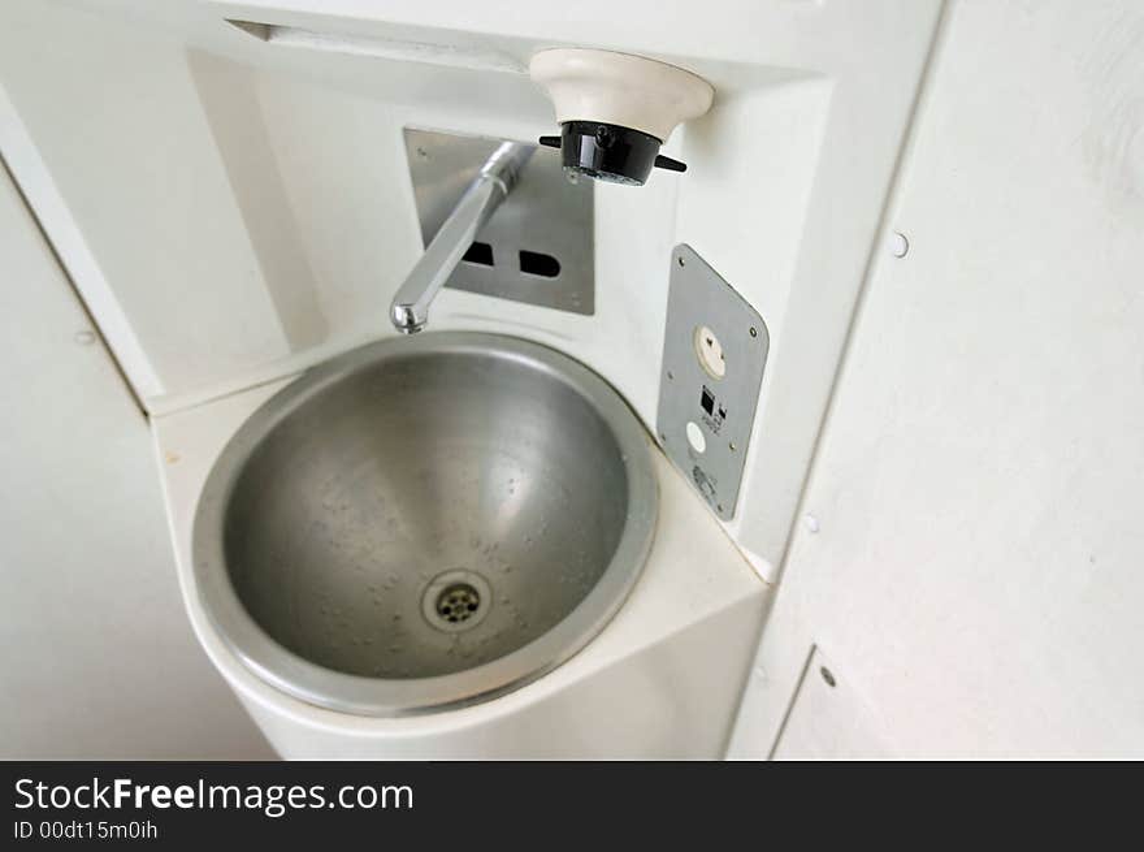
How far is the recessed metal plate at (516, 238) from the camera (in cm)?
78.5
